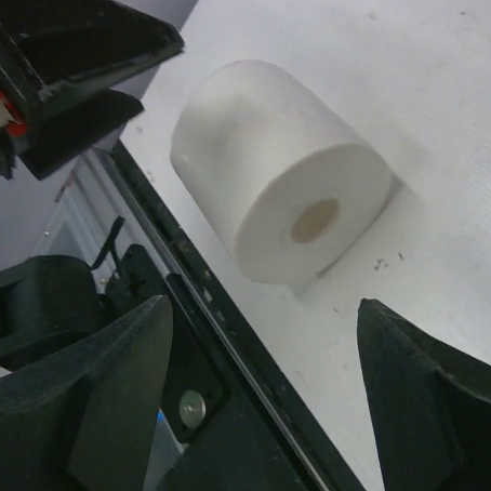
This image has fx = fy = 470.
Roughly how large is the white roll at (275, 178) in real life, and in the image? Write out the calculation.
Real size ~ 14.1 cm
Edges: (193, 96), (345, 248)
Size in pixels = sqrt((345 - 193)**2 + (248 - 96)**2) = 215 px
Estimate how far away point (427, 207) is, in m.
0.300
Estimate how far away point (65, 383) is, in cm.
7.9
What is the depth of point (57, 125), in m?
0.284
